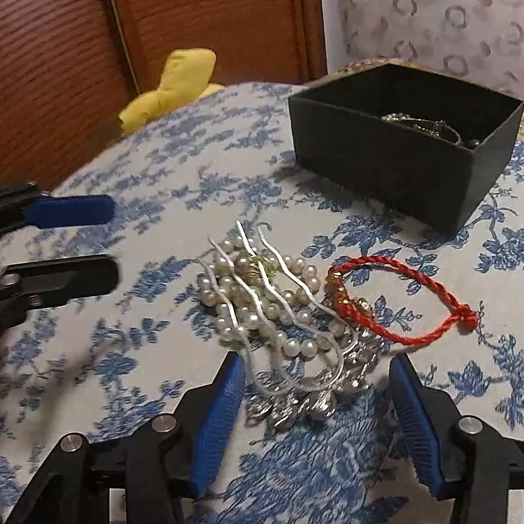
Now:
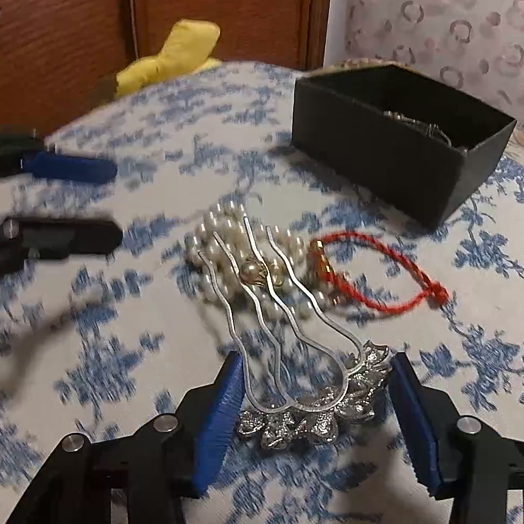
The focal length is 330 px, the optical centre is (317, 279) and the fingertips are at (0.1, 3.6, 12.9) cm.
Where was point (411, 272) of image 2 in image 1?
[433, 288]
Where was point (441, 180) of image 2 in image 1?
[453, 181]
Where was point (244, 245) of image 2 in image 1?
[256, 280]
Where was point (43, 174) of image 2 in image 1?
[46, 222]
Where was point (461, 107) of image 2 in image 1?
[466, 98]
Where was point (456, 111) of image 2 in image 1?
[463, 102]
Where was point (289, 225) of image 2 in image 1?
[301, 253]
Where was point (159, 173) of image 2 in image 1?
[166, 212]
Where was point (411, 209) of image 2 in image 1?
[427, 216]
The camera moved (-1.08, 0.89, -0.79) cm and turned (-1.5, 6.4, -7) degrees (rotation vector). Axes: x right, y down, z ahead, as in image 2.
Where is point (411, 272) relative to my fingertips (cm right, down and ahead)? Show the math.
Match in image 1: (433, 288)
Lens distortion: too large to triangulate
Depth ≈ 17.2 cm
Right of the camera ≈ 5.1 cm
Down from the camera ≈ -0.4 cm
Offset = (right, down, depth) − fingertips = (5.1, -0.4, 17.2) − (0.1, 3.6, 12.9) = (5.0, -4.0, 4.3) cm
Is that point where the fingertips would close? no
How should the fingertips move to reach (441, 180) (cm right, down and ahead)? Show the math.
Match in image 1: (453, 181)
Lens distortion: too large to triangulate
Depth ≈ 16.7 cm
Right of the camera ≈ 6.9 cm
Down from the camera ≈ -5.4 cm
Offset = (right, down, depth) − fingertips = (6.9, -5.4, 16.7) − (0.1, 3.6, 12.9) = (6.8, -9.0, 3.8) cm
Is that point where the fingertips would close? no
